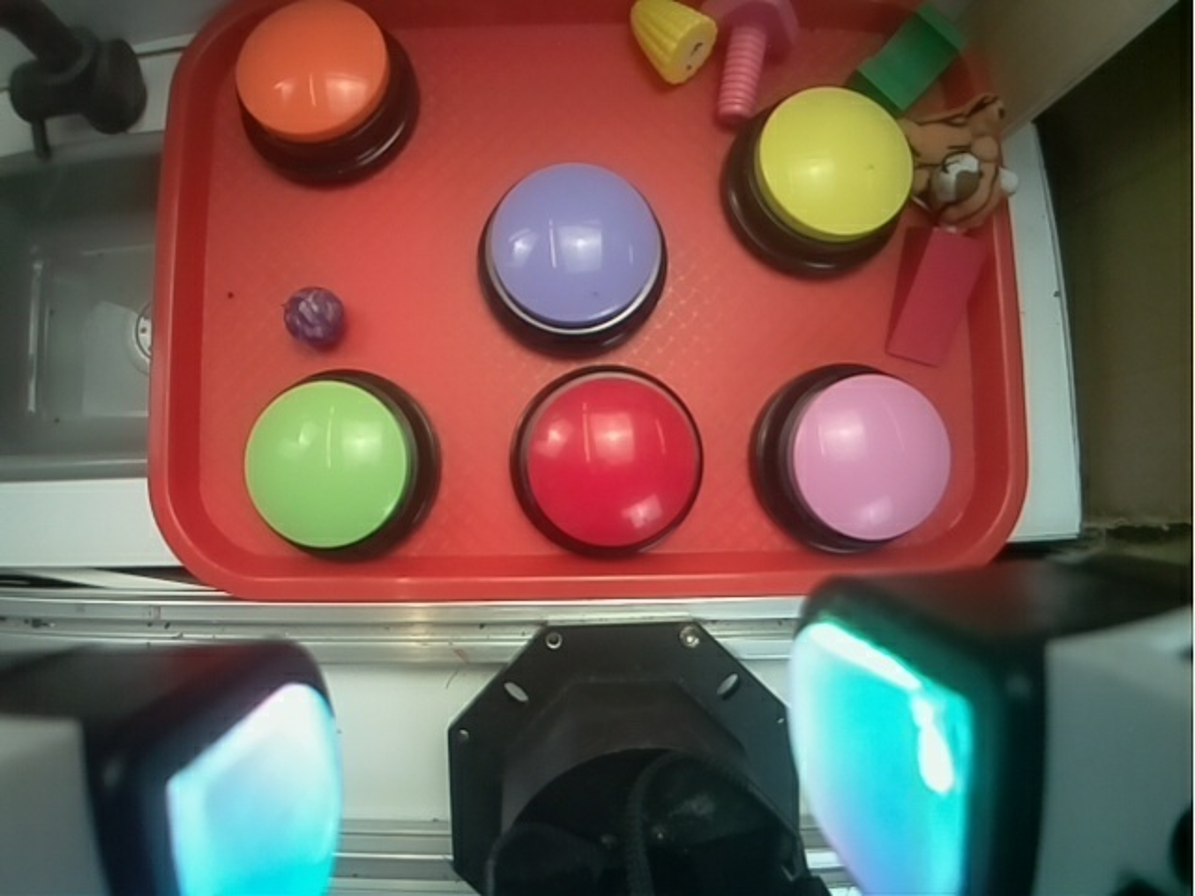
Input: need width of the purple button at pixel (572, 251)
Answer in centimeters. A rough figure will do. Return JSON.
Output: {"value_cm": 7}
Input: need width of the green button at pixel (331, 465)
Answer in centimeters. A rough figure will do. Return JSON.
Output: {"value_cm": 7}
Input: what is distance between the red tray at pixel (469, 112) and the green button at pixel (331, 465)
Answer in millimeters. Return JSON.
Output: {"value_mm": 184}
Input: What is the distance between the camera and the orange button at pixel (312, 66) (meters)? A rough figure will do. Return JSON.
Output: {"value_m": 0.26}
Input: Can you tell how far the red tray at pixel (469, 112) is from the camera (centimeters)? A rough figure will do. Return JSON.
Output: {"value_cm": 30}
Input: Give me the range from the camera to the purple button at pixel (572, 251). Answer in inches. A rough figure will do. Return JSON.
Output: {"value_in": 10}
